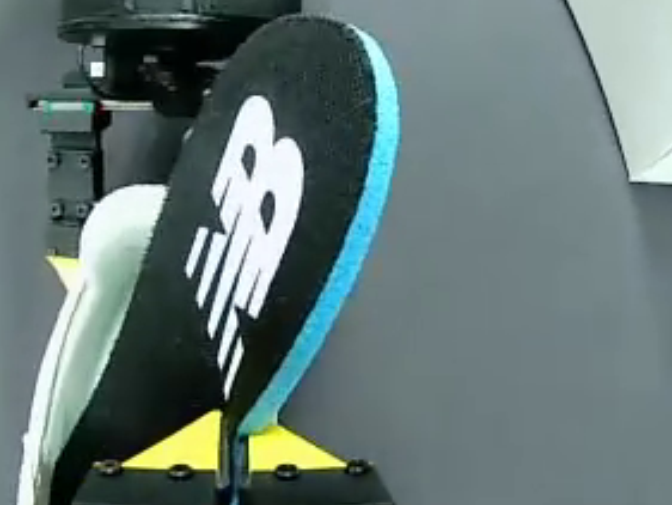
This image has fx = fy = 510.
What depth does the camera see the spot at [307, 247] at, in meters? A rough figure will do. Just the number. 0.08
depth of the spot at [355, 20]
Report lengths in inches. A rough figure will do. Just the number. 12
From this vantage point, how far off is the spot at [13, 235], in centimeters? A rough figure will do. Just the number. 24
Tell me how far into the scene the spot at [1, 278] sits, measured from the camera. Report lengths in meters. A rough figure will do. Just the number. 0.23
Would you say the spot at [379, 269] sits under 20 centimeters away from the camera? nope
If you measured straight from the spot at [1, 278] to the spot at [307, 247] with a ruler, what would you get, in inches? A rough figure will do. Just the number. 9
